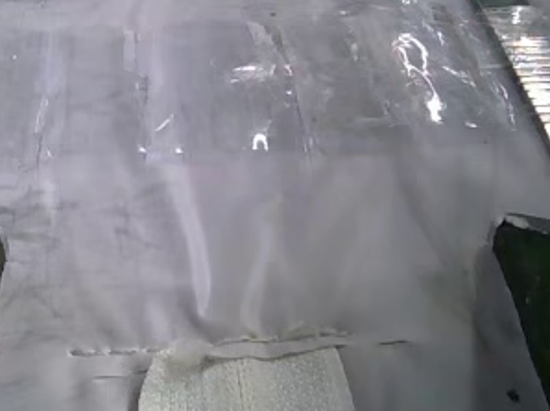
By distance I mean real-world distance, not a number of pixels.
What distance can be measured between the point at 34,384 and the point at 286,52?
76mm

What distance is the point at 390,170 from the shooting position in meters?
0.120

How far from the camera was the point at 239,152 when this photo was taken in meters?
0.120

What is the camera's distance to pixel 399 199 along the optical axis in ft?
0.381

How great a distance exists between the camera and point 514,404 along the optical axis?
0.317ft

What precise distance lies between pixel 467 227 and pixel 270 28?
0.055 metres

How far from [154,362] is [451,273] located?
0.044m

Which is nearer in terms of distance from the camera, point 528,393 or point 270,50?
point 528,393

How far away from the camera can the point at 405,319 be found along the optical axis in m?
0.103

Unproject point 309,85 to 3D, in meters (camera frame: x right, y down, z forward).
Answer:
(0.006, -0.021, 0.131)

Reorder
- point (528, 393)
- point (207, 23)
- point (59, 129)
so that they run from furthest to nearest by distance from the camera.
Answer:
point (207, 23), point (59, 129), point (528, 393)

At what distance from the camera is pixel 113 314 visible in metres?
0.100

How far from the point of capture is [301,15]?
14.5 cm

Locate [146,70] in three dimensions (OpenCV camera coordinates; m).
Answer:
(-0.024, -0.025, 0.131)

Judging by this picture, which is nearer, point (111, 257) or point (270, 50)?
point (111, 257)

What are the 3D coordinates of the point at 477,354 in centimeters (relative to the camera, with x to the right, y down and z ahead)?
(2.6, 2.0, 10.1)

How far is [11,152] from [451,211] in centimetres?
7.1

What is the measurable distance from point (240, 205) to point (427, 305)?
0.100 feet

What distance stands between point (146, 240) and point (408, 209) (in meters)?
0.040

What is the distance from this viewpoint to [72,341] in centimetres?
9.7

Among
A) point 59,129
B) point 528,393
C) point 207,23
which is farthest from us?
point 207,23

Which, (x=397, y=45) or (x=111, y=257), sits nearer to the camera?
(x=111, y=257)

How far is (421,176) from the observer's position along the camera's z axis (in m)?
0.120
